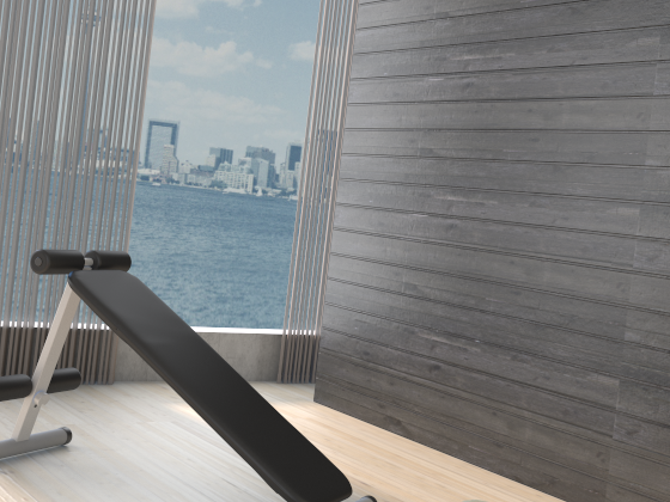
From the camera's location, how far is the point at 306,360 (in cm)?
601

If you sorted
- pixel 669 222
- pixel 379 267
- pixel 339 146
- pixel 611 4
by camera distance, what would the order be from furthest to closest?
pixel 339 146
pixel 379 267
pixel 611 4
pixel 669 222

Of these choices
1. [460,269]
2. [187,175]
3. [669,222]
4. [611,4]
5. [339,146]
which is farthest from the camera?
[187,175]

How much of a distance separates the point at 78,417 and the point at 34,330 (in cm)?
81

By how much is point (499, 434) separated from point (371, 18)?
2.19m

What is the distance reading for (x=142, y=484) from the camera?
361 cm

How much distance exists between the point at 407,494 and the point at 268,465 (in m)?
0.79

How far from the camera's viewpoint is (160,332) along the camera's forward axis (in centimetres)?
353

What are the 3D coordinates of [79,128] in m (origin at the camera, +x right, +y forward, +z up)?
(-1.20, 5.11, 0.58)

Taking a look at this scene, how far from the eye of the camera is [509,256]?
14.0 feet

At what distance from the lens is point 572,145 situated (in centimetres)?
401

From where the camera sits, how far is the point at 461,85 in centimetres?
461

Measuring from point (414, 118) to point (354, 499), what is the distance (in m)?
1.91

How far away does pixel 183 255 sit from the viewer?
113 ft

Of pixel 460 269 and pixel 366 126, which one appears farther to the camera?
pixel 366 126

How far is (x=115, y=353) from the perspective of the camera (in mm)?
5323

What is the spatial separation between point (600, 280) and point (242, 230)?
3091 cm

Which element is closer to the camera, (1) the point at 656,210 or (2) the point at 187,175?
(1) the point at 656,210

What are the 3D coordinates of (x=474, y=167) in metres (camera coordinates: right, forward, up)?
(0.60, 4.49, 0.36)

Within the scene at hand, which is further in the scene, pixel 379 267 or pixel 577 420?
pixel 379 267

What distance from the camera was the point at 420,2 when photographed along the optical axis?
4901mm

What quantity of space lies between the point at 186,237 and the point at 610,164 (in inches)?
1225

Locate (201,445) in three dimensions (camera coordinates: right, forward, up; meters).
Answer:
(-0.52, 4.25, -0.77)
